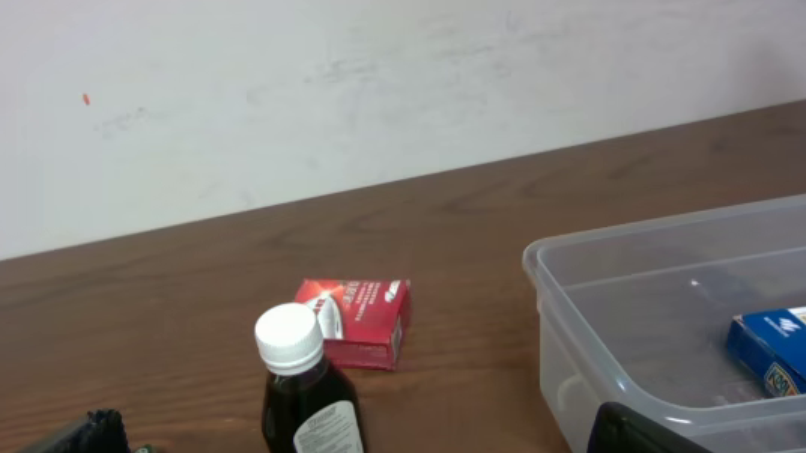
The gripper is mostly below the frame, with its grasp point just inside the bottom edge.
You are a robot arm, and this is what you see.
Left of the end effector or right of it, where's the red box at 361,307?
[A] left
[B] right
[B]
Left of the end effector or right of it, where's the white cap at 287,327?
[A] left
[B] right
[A]
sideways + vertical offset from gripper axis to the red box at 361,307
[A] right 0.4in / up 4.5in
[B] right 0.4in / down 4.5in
[B]
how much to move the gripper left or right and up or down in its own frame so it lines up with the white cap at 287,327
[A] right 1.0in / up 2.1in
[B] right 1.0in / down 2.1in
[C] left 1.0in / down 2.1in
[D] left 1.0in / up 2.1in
[C]
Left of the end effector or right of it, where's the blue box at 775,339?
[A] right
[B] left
[A]
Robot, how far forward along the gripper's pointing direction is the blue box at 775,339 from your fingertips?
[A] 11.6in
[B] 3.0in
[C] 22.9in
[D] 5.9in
[D]
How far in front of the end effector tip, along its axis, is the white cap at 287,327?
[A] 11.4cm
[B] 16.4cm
[A]
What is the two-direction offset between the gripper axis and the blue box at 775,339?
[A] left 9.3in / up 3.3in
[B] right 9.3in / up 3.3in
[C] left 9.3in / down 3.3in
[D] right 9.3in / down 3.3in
[D]
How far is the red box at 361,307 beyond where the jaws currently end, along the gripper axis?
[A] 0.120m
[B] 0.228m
[B]
